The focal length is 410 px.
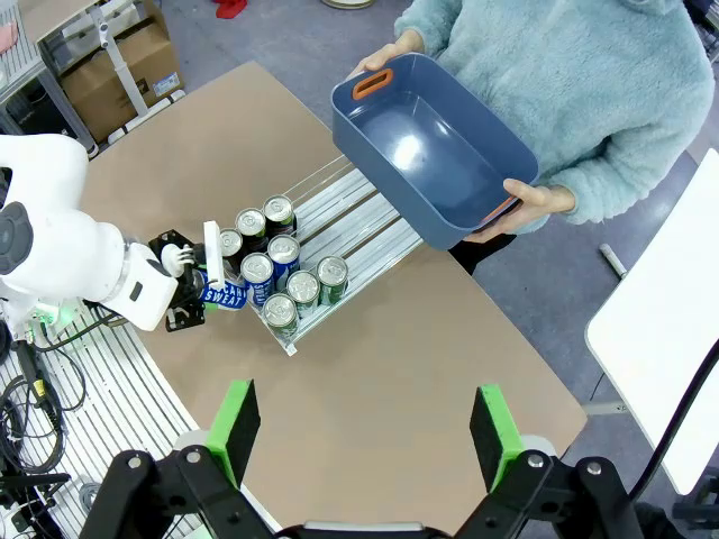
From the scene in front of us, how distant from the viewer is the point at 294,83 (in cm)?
196.7

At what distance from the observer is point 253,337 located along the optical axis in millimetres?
730

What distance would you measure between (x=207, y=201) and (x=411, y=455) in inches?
25.59

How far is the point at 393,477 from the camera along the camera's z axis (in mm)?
673

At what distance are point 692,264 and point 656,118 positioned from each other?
2.328 ft

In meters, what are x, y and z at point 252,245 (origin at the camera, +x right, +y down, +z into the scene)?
(-0.185, -0.063, 0.694)

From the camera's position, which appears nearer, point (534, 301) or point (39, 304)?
point (39, 304)

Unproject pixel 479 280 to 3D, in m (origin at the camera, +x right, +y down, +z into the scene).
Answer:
(0.549, -0.006, 1.780)

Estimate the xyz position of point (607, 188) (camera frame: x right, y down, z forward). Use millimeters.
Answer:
(408, -153, 564)

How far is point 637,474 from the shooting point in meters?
1.543

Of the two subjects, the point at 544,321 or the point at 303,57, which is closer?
the point at 544,321

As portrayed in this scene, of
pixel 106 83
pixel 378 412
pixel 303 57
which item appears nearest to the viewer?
pixel 378 412

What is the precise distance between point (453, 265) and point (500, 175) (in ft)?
0.778

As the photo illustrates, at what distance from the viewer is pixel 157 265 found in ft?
1.317

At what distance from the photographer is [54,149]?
12.57 inches

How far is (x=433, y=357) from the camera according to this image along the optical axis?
74.5cm

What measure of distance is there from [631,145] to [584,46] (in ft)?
0.581

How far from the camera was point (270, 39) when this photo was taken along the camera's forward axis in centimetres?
205.3

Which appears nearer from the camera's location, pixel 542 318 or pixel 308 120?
pixel 308 120

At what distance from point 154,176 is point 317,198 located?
1.248 ft

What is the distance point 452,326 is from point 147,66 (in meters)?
1.897

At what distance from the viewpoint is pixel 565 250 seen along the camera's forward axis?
1.870m

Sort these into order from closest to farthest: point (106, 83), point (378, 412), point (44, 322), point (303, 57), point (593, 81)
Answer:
1. point (593, 81)
2. point (378, 412)
3. point (44, 322)
4. point (106, 83)
5. point (303, 57)
